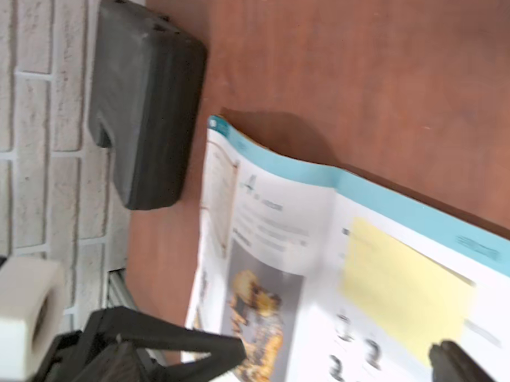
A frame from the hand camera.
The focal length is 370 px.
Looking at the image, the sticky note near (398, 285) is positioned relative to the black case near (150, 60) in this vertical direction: down.
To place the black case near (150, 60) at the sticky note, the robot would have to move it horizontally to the right in the image.
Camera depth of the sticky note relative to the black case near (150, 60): closer.
